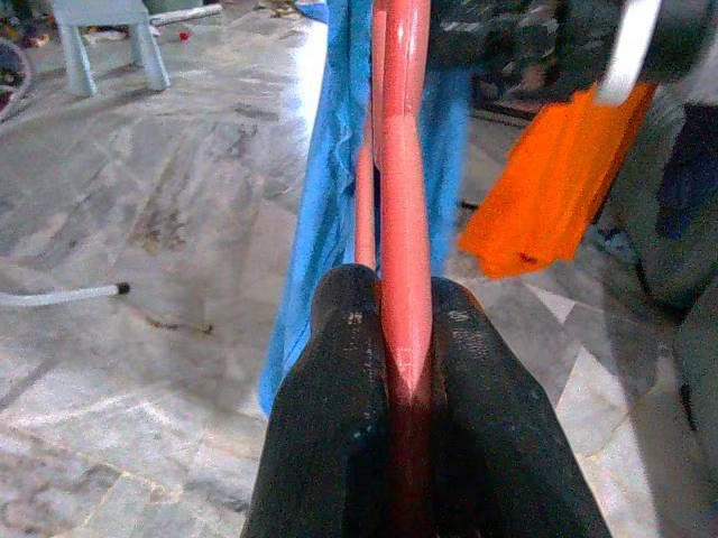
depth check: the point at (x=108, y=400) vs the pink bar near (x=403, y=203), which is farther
The point at (x=108, y=400)
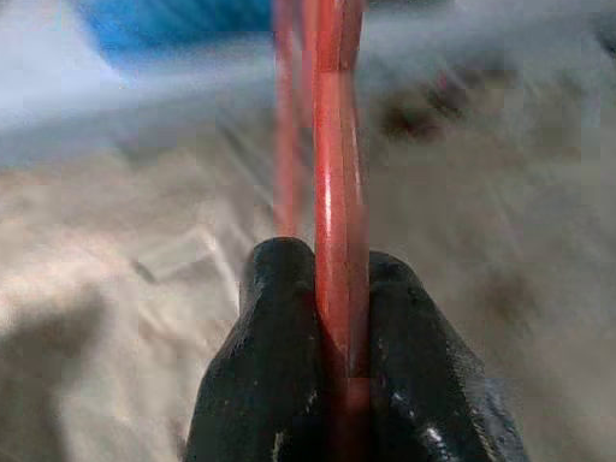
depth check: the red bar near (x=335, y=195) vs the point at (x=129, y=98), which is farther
The point at (x=129, y=98)
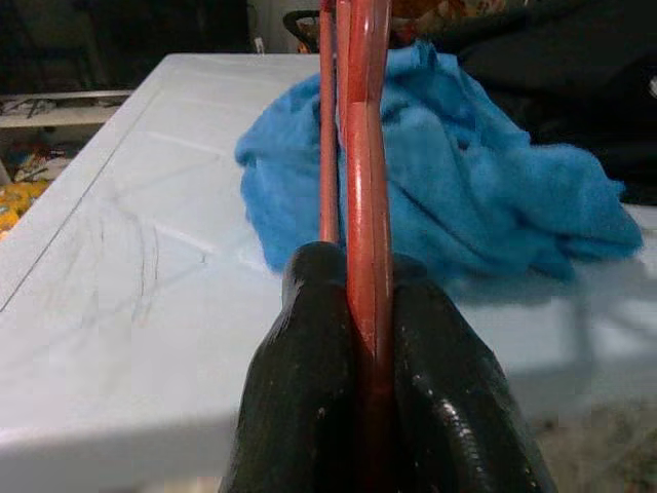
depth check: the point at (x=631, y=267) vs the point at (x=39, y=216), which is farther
The point at (x=39, y=216)
